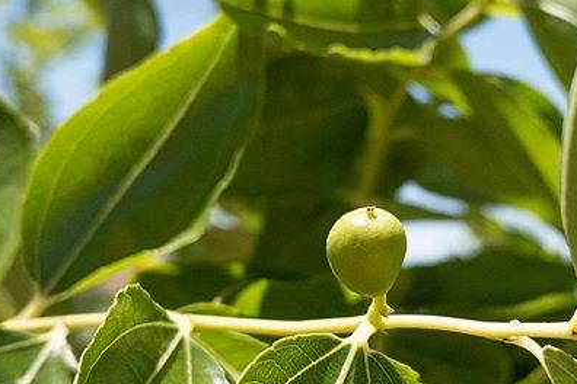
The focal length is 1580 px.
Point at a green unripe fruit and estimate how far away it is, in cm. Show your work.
Position in the image: (366, 250)
Edges: (364, 296), (367, 207)
Apparent span = sqrt((367 - 364)^2 + (296 - 207)^2) = 89 px
Physical span ≈ 1.1 cm
Distance = focal length * physical span / apparent span = 1580 * 1.1 / 89 = 19.5 cm
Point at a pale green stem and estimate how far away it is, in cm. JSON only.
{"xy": [452, 328], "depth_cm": 20.8}
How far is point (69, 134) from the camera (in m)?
0.262
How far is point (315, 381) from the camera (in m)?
0.209
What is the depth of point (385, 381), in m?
0.210
